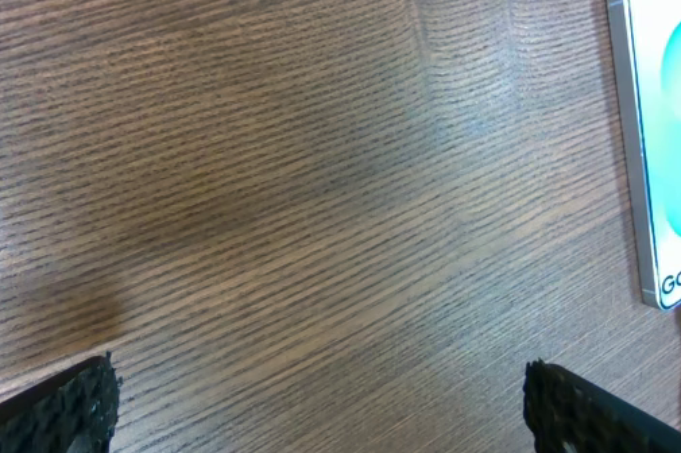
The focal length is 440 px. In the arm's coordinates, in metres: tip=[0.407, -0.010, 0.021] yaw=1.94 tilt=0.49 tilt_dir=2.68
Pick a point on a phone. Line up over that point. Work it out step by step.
Phone: pixel (677, 22)
Spot straight below the gripper: (281, 327)
Offset right in the image ~ 0.156 m
Offset up in the image ~ 0.105 m
Image right, in the arm's axes = (cos(yaw), sin(yaw)) = (cos(1.94), sin(1.94)) = (-0.361, 0.933)
Image up, in the arm's axes = (-sin(yaw), cos(yaw)) = (-0.933, -0.361)
Move = offset right * image right + offset up * image up = 0.156 * (-0.361, 0.933) + 0.105 * (-0.933, -0.361) = (-0.154, 0.108) m
Goal = tip + move = (0.407, -0.010) + (-0.154, 0.108) = (0.253, 0.098) m
Length of the move = sqrt((-0.154)**2 + 0.108**2) = 0.188 m
Already lined up (within 0.02 m)? 0.188 >= 0.02, so no
